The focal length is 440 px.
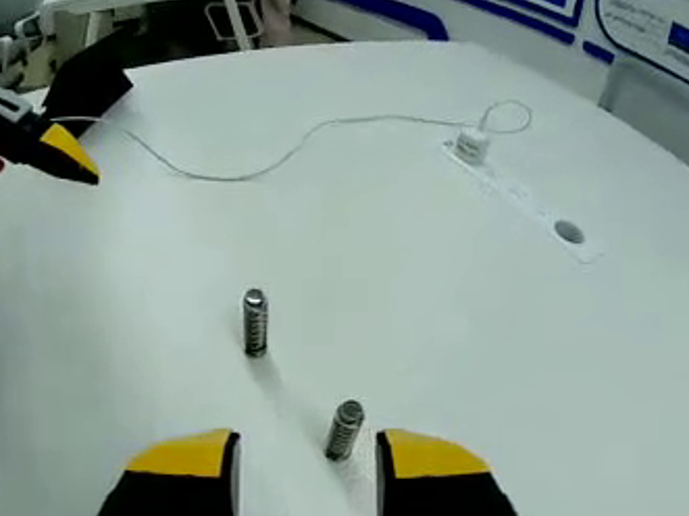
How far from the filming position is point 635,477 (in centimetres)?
24.6

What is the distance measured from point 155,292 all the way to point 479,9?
263.9cm

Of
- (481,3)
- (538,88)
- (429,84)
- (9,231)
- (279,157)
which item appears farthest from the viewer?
(481,3)

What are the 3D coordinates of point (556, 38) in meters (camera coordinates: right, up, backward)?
(1.152, 1.130, -1.921)

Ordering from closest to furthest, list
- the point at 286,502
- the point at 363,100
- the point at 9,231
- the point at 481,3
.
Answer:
the point at 286,502 < the point at 9,231 < the point at 363,100 < the point at 481,3

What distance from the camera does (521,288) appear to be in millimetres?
386

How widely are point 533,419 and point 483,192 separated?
11.45 inches

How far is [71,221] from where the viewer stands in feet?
1.222

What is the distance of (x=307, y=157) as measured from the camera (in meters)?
0.510

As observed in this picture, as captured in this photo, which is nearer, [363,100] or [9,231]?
[9,231]

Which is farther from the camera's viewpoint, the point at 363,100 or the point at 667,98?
the point at 667,98

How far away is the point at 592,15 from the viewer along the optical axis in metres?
1.683

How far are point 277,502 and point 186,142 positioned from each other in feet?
1.415

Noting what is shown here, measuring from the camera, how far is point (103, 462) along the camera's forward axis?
21.8 centimetres

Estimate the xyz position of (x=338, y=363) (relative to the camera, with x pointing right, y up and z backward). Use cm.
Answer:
(-0.4, -7.4, -30.4)

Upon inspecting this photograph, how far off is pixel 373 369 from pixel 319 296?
77 mm

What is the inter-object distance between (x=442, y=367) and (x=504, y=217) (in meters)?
0.225

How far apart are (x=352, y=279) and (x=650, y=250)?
0.399 metres

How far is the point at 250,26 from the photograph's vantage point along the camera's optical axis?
2.263 m

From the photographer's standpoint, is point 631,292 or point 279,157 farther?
point 279,157

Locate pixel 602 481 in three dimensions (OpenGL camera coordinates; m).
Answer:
(0.187, -0.162, -0.246)

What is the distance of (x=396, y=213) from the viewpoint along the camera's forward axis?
445 millimetres

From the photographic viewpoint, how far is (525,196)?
50.9 centimetres
